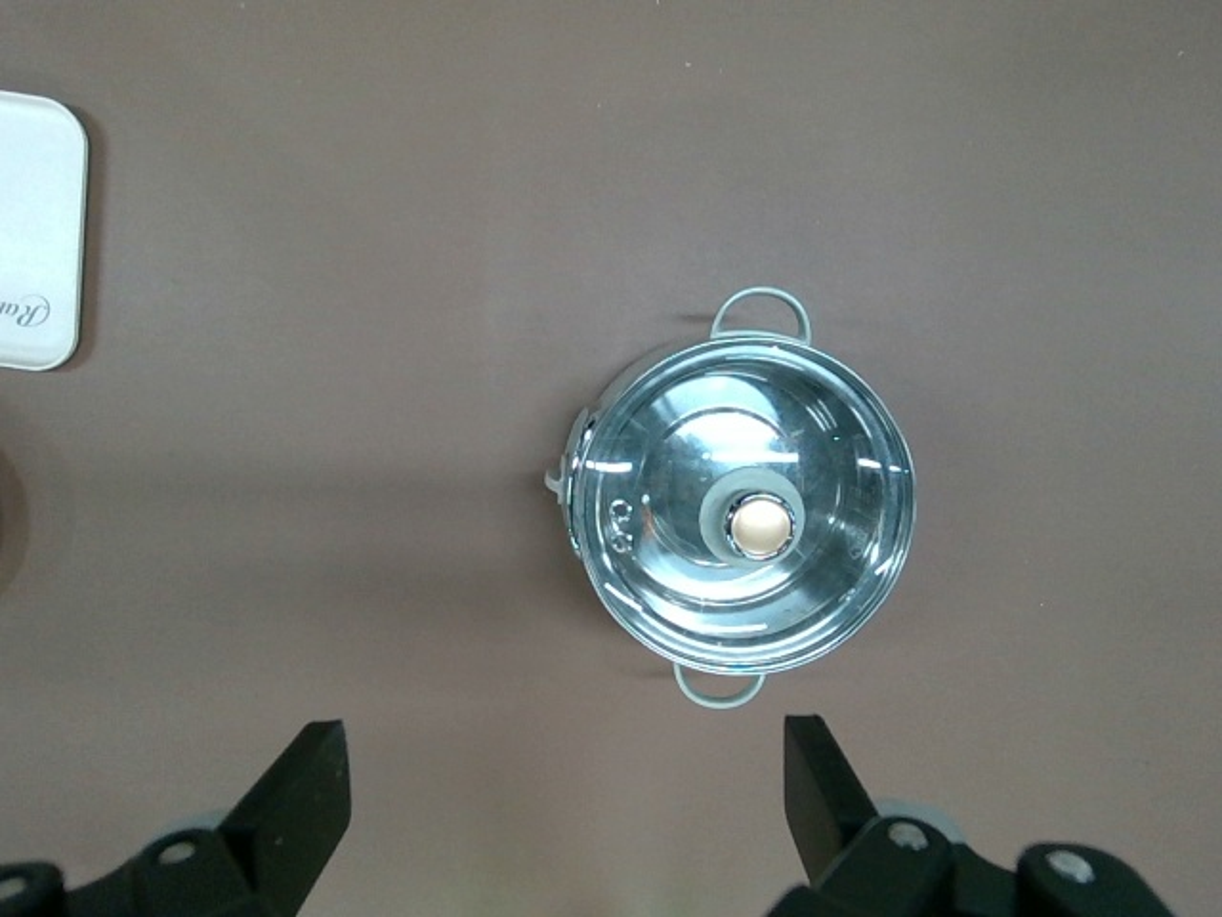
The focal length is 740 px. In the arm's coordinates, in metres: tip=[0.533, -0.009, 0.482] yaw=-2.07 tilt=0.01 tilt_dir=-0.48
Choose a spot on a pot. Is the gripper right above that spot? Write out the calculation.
Pot: at (732, 486)
Spot straight below the gripper: (596, 493)
Gap right in the image ≈ 0.091 m
Gap up in the image ≈ 0.009 m
Image right, in the arm's axes = (cos(yaw), sin(yaw)) = (cos(-2.07), sin(-2.07)) = (-0.479, -0.878)
Image up, in the arm's axes = (-sin(yaw), cos(yaw)) = (0.878, -0.479)
Move = gap right × image right + gap up × image up = 0.091 × (-0.479, -0.878) + 0.009 × (0.878, -0.479) = (-0.036, -0.084) m
New position = tip + move = (0.533, -0.009) + (-0.036, -0.084) = (0.497, -0.093) m
Distance to move = √((-0.036)² + (-0.084)²) = 0.091 m
Lined up (within 0.02 m)? 0.091 ≥ 0.02, so no
